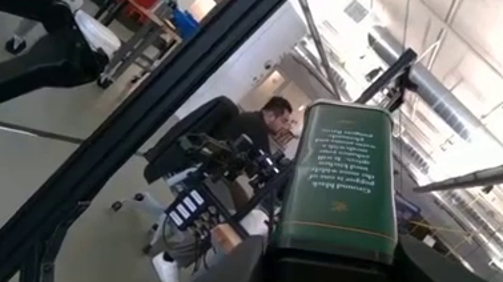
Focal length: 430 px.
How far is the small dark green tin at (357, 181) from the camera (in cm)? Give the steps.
Real size ≈ 2.7 cm
Edge pixels: (293, 172), (393, 187)
Size in the image = √((393 - 293)² + (187 - 172)²) = 101 px
Distance from the camera = focal length × real size / size in the image = 430 × 2.7 / 101 = 11.5 cm
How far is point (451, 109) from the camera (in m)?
4.252
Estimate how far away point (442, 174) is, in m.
4.800
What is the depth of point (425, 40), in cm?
440.7
